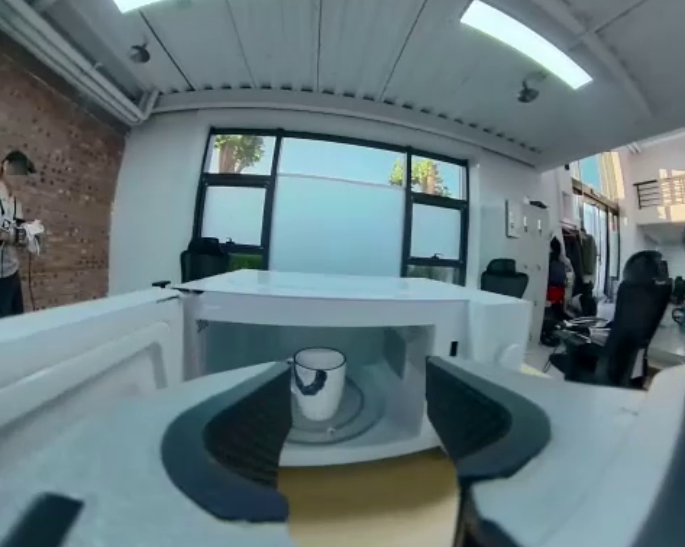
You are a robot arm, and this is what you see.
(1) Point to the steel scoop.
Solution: I don't see a steel scoop.
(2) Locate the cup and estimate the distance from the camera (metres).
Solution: (317, 382), 0.31 m
